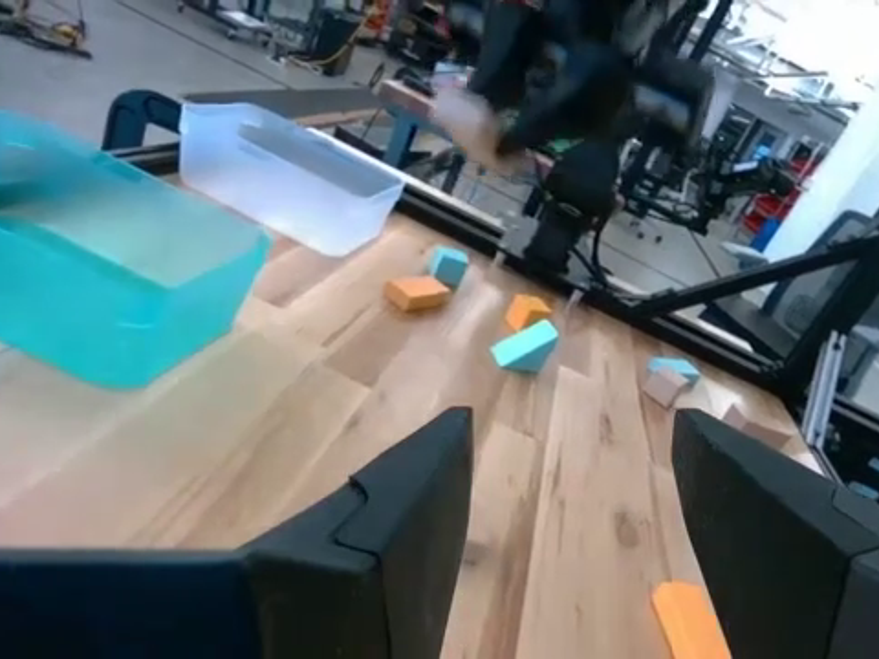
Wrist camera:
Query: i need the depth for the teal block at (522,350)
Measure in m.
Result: 0.518 m
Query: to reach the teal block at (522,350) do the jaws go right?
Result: No
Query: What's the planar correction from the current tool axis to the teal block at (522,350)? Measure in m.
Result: 0.017 m left / 0.134 m down
